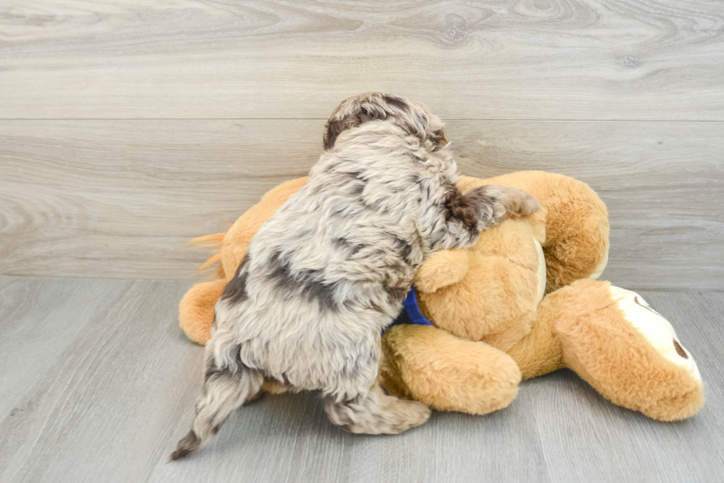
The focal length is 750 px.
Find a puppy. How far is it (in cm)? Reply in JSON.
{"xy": [342, 270], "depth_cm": 68.5}
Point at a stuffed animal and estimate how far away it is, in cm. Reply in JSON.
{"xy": [504, 312], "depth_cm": 73.0}
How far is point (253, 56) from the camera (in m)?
0.87
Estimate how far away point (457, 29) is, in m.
0.84
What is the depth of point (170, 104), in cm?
90.6
